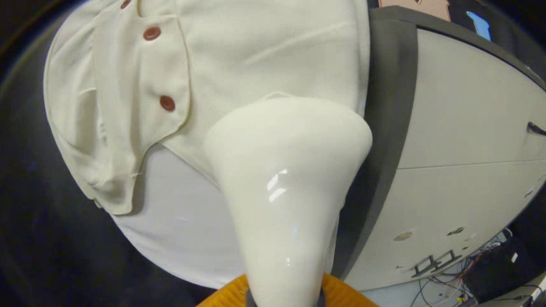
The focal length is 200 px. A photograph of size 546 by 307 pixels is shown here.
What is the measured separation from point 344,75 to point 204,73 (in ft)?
0.36

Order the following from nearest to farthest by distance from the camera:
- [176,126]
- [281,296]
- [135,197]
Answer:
[281,296] → [176,126] → [135,197]

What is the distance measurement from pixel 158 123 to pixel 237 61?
0.10 m

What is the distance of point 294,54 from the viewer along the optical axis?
0.14m

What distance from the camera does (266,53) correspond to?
14.1 centimetres

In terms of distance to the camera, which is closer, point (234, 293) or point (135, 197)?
point (234, 293)

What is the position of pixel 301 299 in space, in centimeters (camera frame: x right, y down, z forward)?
(1.3, 8.6, 7.8)

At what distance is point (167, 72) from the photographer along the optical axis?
150 mm

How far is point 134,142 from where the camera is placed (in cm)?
18.2

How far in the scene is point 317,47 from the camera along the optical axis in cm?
13.5

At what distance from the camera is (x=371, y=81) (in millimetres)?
143

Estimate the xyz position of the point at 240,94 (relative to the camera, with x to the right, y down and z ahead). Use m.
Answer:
(-0.027, -0.055, 0.158)

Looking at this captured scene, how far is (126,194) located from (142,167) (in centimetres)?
6.9

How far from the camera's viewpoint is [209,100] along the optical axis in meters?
0.16

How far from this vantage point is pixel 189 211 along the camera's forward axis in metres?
0.23

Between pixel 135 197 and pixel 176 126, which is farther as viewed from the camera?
pixel 135 197

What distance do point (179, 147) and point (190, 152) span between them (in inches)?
0.55
